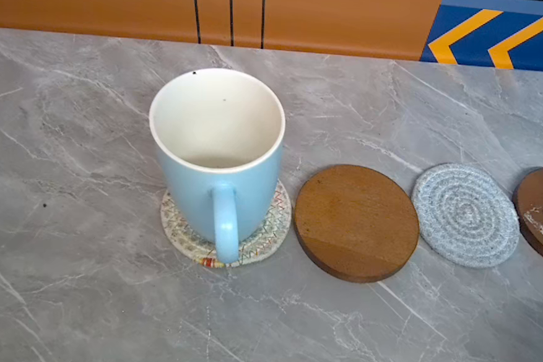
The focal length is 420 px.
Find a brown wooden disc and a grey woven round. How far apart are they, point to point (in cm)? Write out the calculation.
Brown wooden disc: at (355, 212), depth: about 36.3 cm
Grey woven round: at (462, 205), depth: about 39.3 cm
Gap across the image: about 10.4 cm
Depth gap = 39.3 - 36.3 = 3.0 cm
Total distance = sqrt(gap across the image^2 + depth gap^2) = sqrt(10.4^2 + 3.0^2) = 10.8 cm
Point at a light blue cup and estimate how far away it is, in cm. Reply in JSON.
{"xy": [218, 122], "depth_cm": 30.4}
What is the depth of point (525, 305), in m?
0.355
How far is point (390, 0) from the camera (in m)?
0.476
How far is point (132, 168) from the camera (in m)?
0.365
